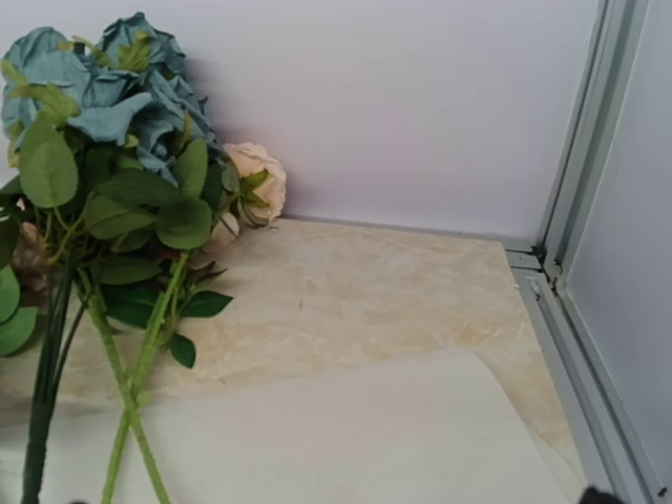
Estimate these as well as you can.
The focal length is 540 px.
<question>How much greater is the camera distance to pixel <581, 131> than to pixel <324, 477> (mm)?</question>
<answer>176 millimetres</answer>
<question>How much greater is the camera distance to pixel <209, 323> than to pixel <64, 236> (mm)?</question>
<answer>55 millimetres</answer>
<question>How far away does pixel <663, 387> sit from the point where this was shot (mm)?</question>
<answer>287 millimetres</answer>
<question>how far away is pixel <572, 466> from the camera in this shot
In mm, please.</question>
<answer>260 millimetres</answer>
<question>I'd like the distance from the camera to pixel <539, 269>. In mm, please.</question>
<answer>464 millimetres</answer>
